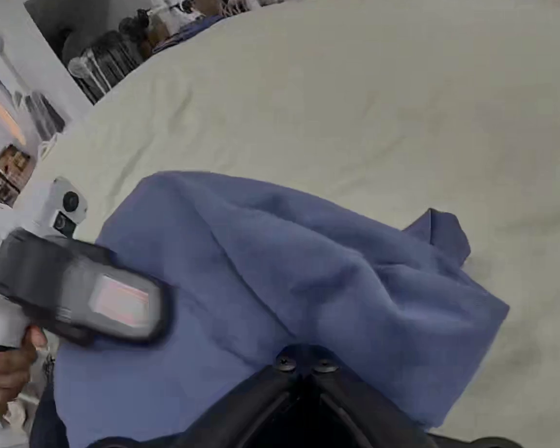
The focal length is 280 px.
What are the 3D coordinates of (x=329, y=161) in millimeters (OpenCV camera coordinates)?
(35, -44, 188)

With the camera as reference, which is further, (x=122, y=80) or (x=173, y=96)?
(x=122, y=80)

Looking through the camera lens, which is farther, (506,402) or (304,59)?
(304,59)

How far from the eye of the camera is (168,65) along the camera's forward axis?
66.8cm

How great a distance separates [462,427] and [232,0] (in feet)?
14.346

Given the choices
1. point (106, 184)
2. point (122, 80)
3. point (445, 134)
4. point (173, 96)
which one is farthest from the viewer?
point (122, 80)

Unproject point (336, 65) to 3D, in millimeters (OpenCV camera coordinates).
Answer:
(63, -185, 284)

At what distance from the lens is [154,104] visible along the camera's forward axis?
44.7cm

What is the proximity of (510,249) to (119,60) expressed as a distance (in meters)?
5.309

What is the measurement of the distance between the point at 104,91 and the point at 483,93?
4.799 meters

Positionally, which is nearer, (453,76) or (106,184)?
(453,76)

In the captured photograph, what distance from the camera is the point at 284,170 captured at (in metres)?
0.200

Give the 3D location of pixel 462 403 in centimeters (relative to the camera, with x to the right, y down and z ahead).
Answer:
(7.5, 7.7, 8.2)

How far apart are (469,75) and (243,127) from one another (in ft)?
0.754

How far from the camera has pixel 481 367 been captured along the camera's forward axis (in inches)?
3.39

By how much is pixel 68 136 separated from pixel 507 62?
1.085 m

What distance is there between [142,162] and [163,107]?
16.0cm

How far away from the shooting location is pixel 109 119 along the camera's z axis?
1.817 feet

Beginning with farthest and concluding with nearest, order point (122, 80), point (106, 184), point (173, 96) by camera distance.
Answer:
point (122, 80), point (173, 96), point (106, 184)

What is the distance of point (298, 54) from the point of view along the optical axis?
347 millimetres

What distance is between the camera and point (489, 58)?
0.205 metres

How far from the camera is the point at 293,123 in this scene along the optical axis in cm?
23.4

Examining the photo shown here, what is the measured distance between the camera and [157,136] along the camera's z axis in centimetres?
34.5
